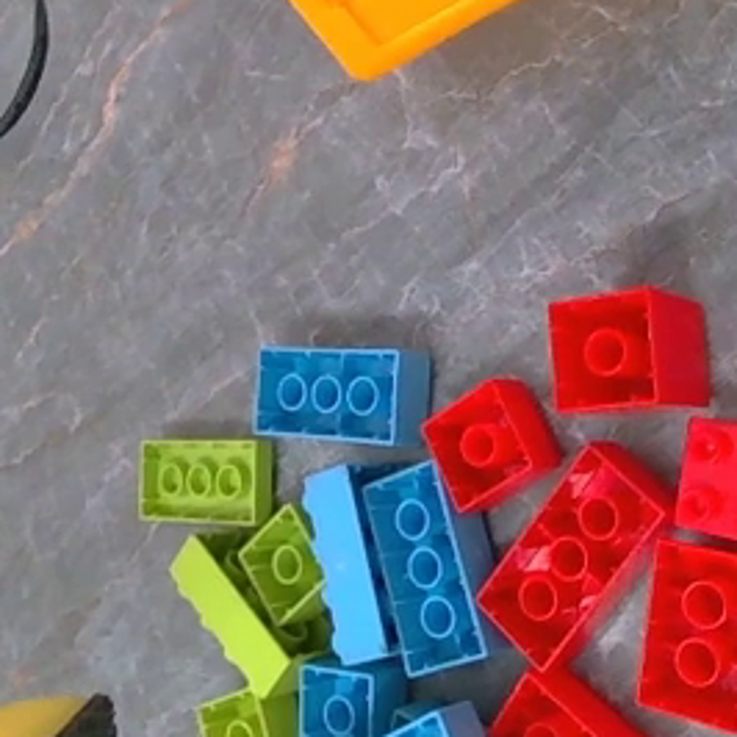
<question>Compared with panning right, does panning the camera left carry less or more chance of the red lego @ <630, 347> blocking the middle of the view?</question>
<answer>Less</answer>
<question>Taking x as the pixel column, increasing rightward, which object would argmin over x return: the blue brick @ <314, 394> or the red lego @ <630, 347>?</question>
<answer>The blue brick</answer>
